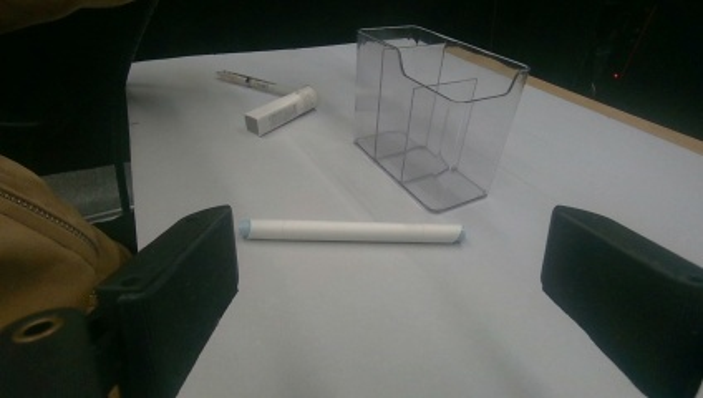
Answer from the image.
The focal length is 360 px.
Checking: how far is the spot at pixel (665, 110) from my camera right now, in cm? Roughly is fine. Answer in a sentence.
The spot at pixel (665, 110) lies at roughly 159 centimeters from the camera.

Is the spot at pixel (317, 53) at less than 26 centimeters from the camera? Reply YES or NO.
NO

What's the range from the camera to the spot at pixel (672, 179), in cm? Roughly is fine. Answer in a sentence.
The picture puts the spot at pixel (672, 179) at a depth of 32 centimeters.

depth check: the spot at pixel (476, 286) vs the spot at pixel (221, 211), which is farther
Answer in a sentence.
Looking at the spot at pixel (476, 286) and the spot at pixel (221, 211), the one further back is the spot at pixel (476, 286).

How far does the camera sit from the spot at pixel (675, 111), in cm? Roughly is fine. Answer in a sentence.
The spot at pixel (675, 111) lies at roughly 155 centimeters from the camera.

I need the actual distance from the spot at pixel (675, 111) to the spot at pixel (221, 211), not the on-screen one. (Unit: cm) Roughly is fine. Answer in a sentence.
A straight line from the spot at pixel (675, 111) to the spot at pixel (221, 211) would be 209 centimeters long.

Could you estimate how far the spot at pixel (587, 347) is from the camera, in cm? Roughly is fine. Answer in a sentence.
The range from the camera to the spot at pixel (587, 347) is 18 centimeters.

